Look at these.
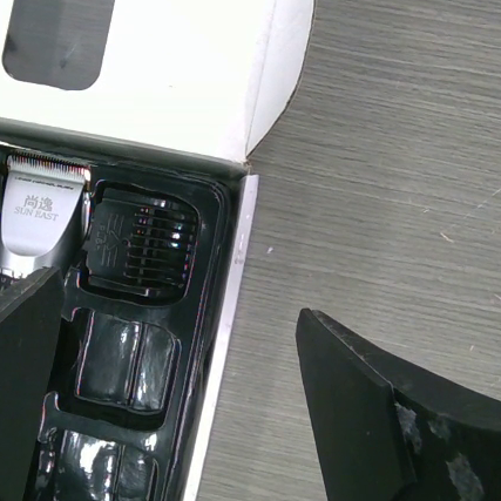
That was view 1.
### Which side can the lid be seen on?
left

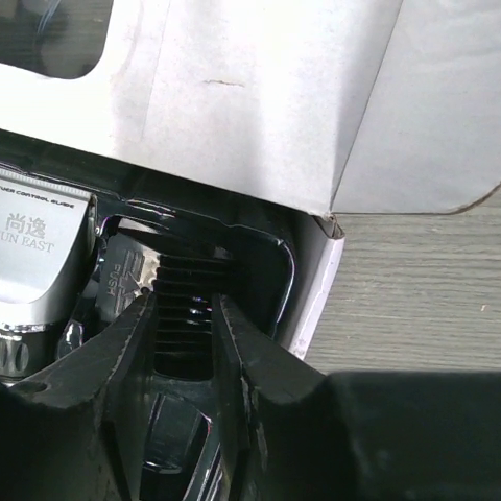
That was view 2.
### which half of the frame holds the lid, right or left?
right

